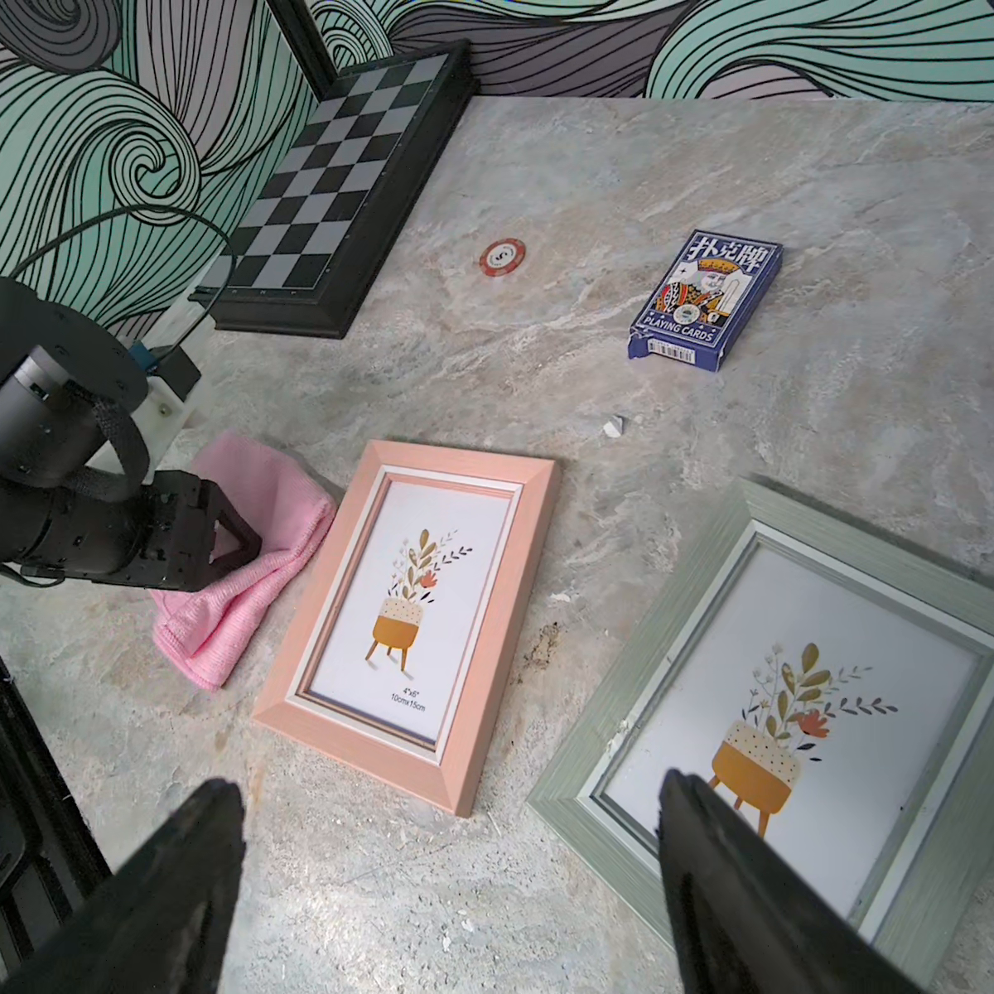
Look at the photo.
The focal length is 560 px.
> Relative to where the hand is now, is the pink cloth at (205, 626) left or right?
left
> What is the forward (approach-axis) distance from the jaw tips to the pink cloth at (205, 626)? Answer in m.
0.245
